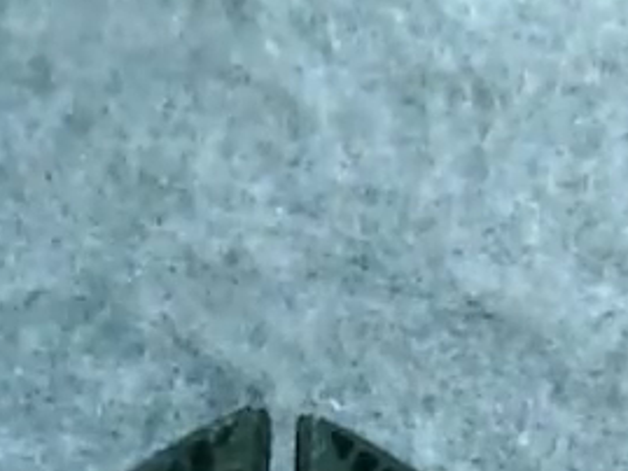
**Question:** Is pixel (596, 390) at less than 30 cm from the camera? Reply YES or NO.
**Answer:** YES.

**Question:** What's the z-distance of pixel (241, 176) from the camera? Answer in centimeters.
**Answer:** Somewhere near 13.8 cm.

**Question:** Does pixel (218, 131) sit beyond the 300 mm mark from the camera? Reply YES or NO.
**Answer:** NO.

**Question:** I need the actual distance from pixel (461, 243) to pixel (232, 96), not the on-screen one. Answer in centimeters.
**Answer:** It comes to 3.6 cm.

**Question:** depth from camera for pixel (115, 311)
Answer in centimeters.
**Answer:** Depth: 13.5 cm.

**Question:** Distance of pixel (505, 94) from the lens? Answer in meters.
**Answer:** That's 0.141 m.

